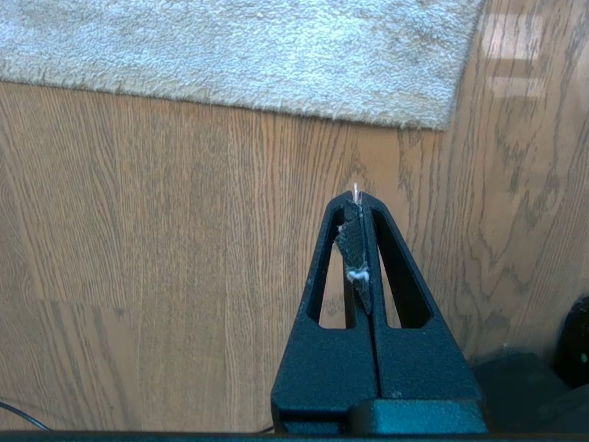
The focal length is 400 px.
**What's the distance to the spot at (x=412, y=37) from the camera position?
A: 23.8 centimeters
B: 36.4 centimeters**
B: 36.4 centimeters

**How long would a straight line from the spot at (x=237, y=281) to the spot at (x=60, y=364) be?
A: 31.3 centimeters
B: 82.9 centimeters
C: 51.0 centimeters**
A: 31.3 centimeters

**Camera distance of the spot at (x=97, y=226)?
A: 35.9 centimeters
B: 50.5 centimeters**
B: 50.5 centimeters

